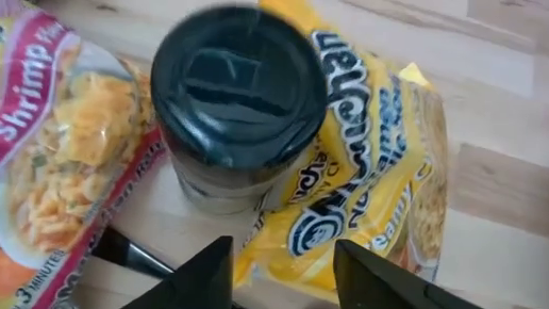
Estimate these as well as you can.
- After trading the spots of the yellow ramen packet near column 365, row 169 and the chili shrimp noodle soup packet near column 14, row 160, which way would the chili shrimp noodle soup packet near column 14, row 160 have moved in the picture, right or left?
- Right
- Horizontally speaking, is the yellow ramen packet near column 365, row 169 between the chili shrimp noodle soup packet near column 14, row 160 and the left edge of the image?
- No
